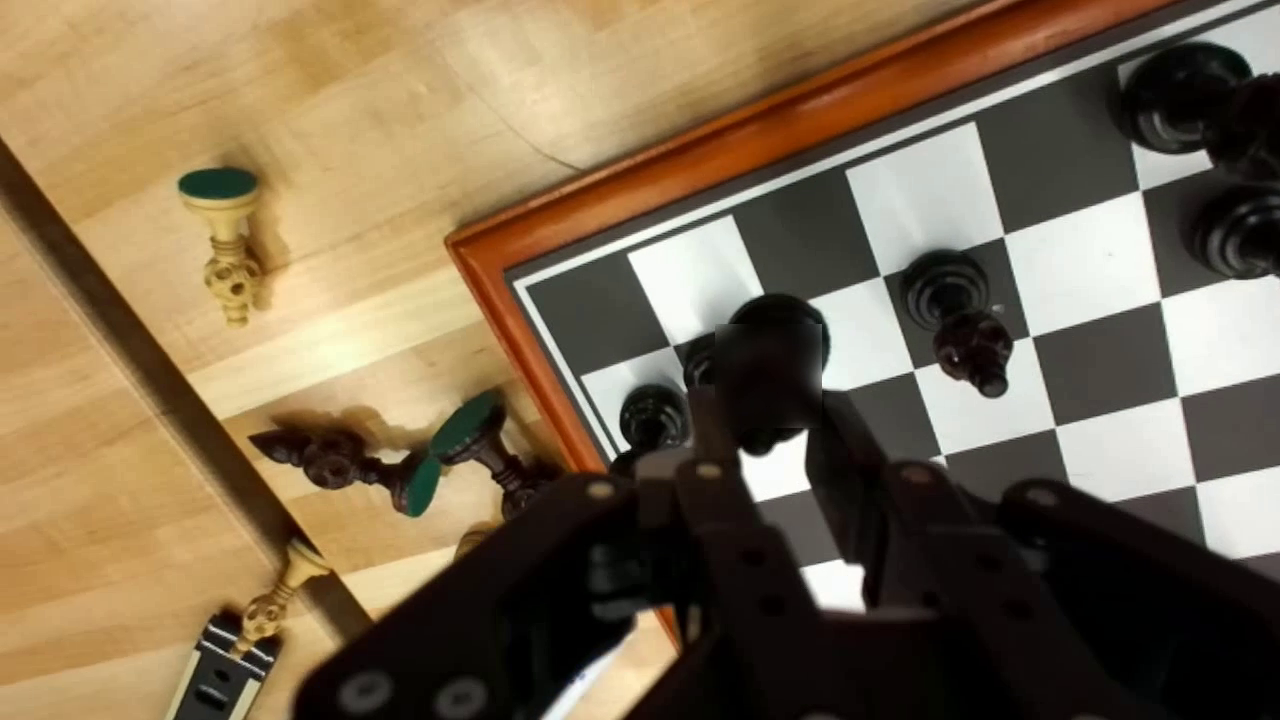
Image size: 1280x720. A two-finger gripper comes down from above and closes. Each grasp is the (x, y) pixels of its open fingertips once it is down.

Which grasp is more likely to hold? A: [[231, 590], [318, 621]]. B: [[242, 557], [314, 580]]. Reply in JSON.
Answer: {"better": "A", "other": "misses"}

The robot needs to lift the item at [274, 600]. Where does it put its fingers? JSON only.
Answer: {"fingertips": [[240, 592], [310, 616]]}

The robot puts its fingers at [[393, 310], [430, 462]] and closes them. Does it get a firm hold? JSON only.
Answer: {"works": false, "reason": "slips"}

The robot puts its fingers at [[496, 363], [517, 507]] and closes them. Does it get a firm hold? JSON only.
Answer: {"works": true}

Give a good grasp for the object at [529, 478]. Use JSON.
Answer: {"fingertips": [[458, 361], [538, 512]]}

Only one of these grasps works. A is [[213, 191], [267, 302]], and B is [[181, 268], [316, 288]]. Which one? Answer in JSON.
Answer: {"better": "B", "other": "finger_hits_object"}

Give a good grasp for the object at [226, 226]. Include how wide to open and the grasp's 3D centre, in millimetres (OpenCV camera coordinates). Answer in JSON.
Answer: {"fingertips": [[197, 244], [283, 254]], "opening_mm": 39, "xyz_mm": [-166, -46, 304]}

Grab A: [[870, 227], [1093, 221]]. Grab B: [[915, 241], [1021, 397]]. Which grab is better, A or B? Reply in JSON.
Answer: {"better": "B", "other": "misses"}

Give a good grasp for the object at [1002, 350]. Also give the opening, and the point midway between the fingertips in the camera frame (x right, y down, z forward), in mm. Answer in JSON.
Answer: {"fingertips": [[888, 305], [1040, 353]], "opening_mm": 47, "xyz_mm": [96, -9, 218]}

